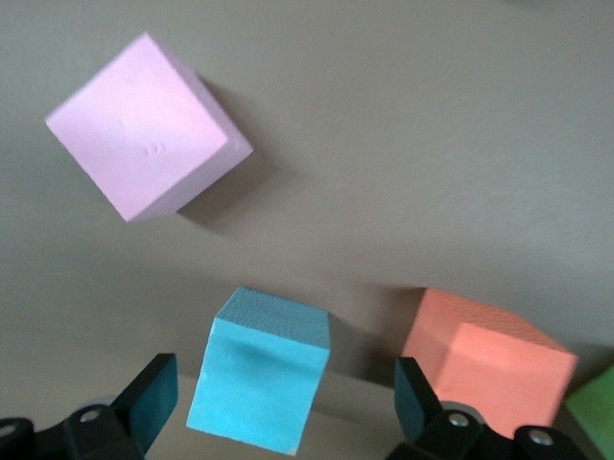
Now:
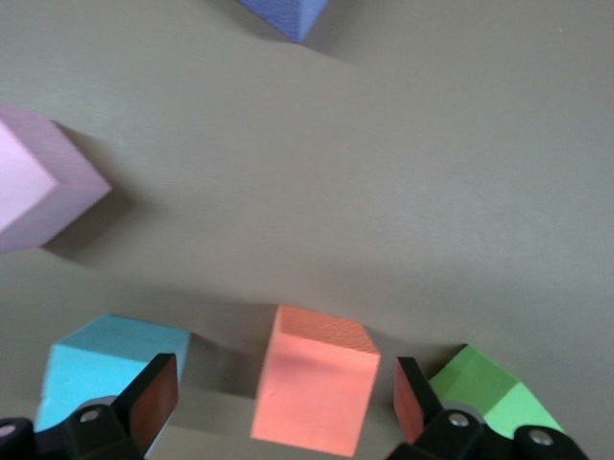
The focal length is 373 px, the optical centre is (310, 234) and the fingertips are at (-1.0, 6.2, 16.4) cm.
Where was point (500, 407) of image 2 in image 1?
out of view
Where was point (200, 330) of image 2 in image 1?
[336, 310]
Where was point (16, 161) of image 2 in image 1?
[187, 113]
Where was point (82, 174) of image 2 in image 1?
[235, 133]
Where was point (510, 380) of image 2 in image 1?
out of view
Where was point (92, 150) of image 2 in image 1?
[235, 108]
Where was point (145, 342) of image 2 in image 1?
[295, 321]
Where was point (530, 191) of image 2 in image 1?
out of view
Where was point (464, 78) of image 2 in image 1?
out of view
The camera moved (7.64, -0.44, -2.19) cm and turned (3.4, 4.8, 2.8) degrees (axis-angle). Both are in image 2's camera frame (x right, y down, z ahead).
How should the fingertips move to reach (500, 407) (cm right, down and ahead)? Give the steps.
Same point in image 1: out of view, so can't triangulate
Depth ~ 21.7 cm
Right of the camera ~ 11.2 cm
Down from the camera ~ 10.2 cm
From the fingertips = (right, down, depth) - fingertips = (11.2, 10.2, 21.7) - (-1.0, 6.2, 16.4) = (12.2, 4.0, 5.3) cm
Would the fingertips close on that exact spot? no
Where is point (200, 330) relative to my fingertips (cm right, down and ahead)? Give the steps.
Same point in image 1: (336, 310)
Lens distortion: small
Without the rotation = (336, 310) rotated by (-3.4, -4.8, -2.8) degrees = (309, 333)
Disparity in x = 309 - 200 = 109 px
Pixels from centre = 309 - 310 = -1 px
Depth = (focal length * move right - pixels from centre * move ahead) / disparity = (373 * 7.64 - (-1) * (-2.19)) / 109 = (2849.72 - 2.19) / 109 = 2847.53 / 109 = 26.1 cm
Right of the camera = (x - centre x) * depth / focal length = (200 - 310) * 26.1 / 373 = -7.7 cm
Down from the camera = (y - centre y) * depth / focal length = (330 - 234) * 26.1 / 373 = 6.7 cm
From the fingertips = (right, down, depth) - fingertips = (-7.7, 6.7, 26.1) - (-1.0, 6.2, 16.4) = (-6.7, 0.5, 9.7) cm
Would the fingertips close on that exact spot? no
